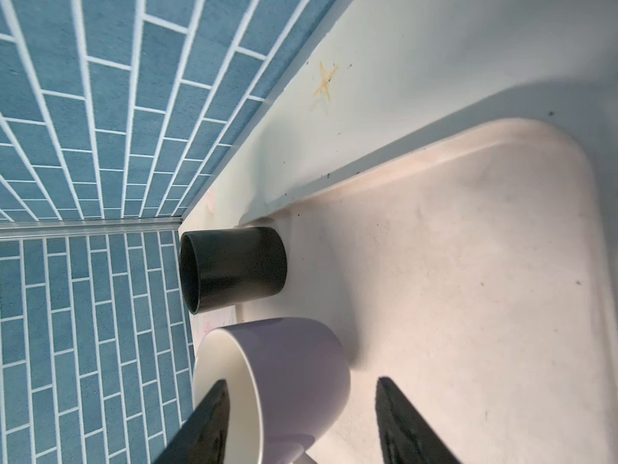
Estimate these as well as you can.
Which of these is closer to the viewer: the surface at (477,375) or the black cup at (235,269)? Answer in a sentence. The surface at (477,375) is in front.
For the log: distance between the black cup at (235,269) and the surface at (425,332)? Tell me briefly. About 6.8 inches, straight-line.
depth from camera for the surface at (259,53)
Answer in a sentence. I'd estimate 11.3 inches.
